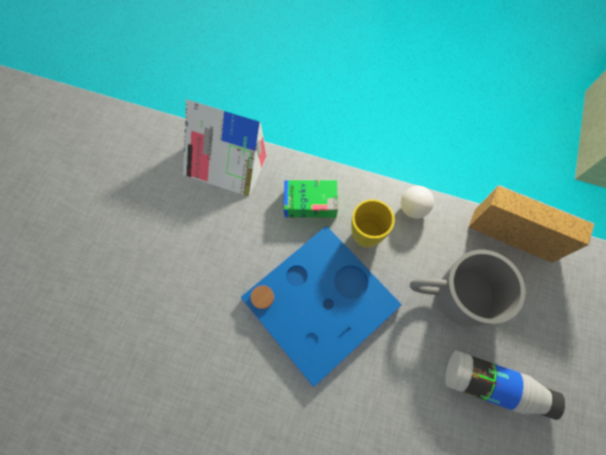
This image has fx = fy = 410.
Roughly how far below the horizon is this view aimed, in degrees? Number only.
69

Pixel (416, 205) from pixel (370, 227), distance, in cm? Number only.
7

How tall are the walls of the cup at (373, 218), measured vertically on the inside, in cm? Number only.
6

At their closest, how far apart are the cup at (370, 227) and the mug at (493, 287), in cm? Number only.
6

